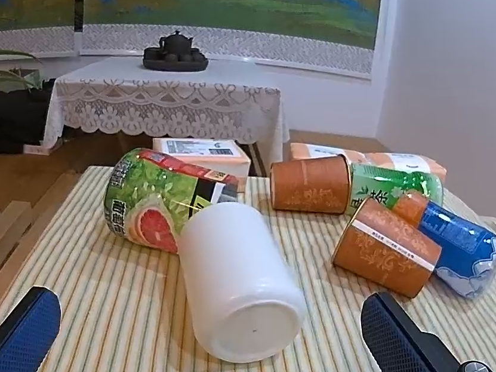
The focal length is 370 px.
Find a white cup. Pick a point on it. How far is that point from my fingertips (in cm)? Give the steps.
Where the fingertips would meet: pixel (210, 276), depth ≈ 13.1 cm
White cup: pixel (247, 304), depth ≈ 19.4 cm
Forward = object depth − fingertip depth = 19.4 − 13.1 = 6.3 cm
Right of the fingertips ≈ 2.0 cm
Down from the fingertips ≈ 3.3 cm
Straight-line distance = √(forward² + right² + down²) = √(6.3² + 2.0² + 3.3²) = 7.4 cm
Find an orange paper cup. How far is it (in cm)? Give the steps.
Pixel: (317, 183)
Edges: (270, 184), (350, 184)
Apparent size = 350 − 270 = 80 px
Real size ≈ 8.9 cm
Depth = focal length × real size ÷ apparent size = 370 × 8.9 ÷ 80 = 41.2 cm
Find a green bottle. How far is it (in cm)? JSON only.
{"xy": [376, 183], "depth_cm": 39.9}
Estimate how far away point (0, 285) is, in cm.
28.8
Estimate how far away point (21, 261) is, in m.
0.322
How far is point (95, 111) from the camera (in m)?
1.106
